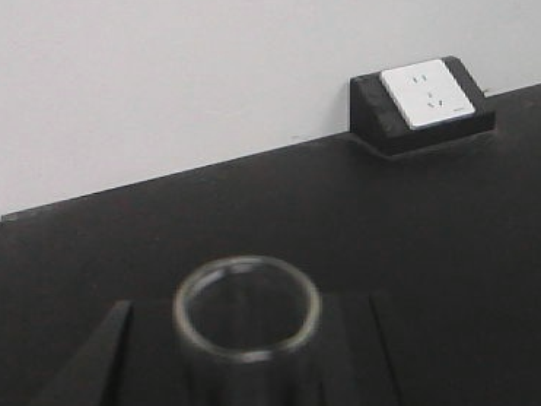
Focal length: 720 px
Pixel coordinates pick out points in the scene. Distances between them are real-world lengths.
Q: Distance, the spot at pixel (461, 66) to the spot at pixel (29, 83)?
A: It comes to 20 in.
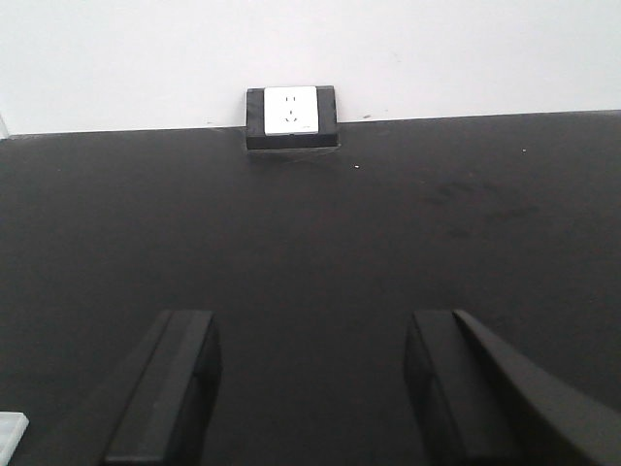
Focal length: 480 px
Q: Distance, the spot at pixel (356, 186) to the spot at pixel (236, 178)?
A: It comes to 7 in.
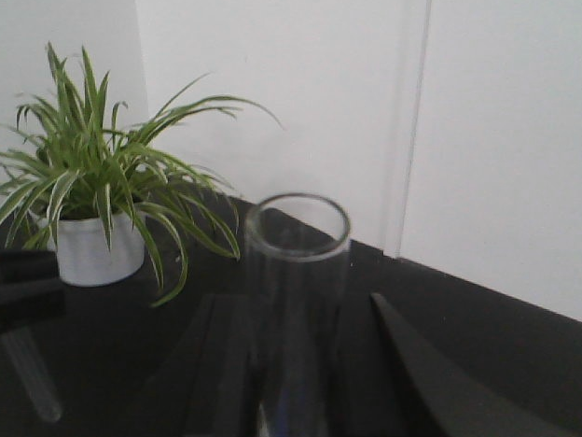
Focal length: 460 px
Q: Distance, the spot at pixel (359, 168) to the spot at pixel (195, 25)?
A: It comes to 19 in.
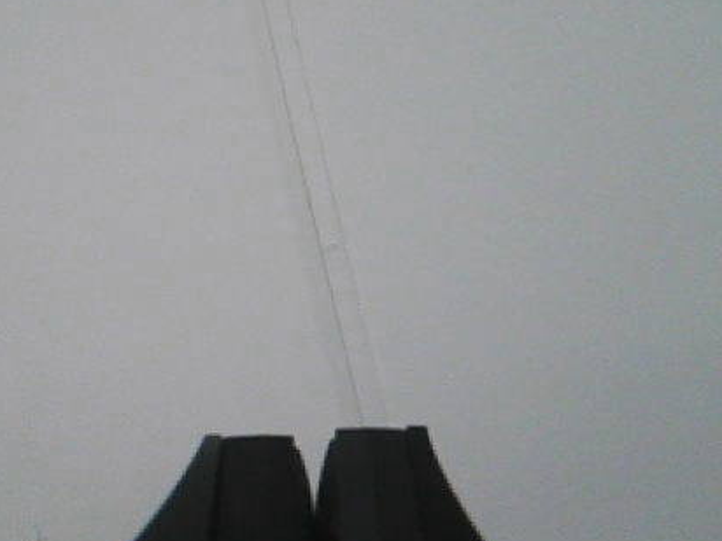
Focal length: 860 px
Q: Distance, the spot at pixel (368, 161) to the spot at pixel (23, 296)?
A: It comes to 16 in.
